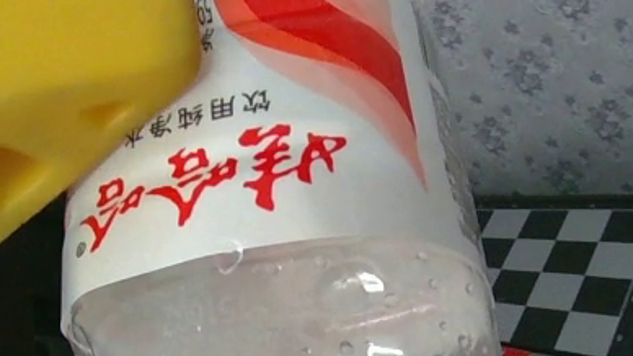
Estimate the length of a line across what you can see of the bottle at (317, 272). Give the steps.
Real size ≈ 5.3 cm
Opposite edges: (64, 272), (483, 272)
Apparent size = 483 - 64 = 419 px
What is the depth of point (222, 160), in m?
0.076
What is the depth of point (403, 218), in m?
0.077
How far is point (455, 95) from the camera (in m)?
0.642
